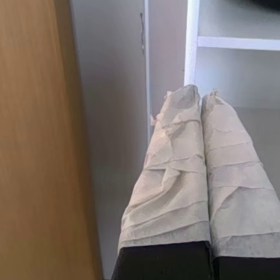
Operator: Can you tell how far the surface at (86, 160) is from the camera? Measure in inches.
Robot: 21.3 inches
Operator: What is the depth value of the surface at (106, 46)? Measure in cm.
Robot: 52.3 centimeters
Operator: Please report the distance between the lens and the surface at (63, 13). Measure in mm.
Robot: 407 millimeters
